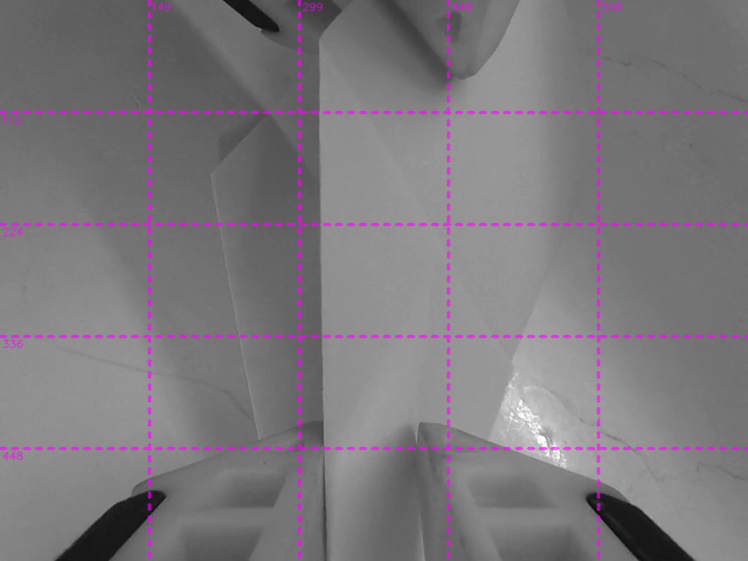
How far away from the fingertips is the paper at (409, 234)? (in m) about 0.045 m
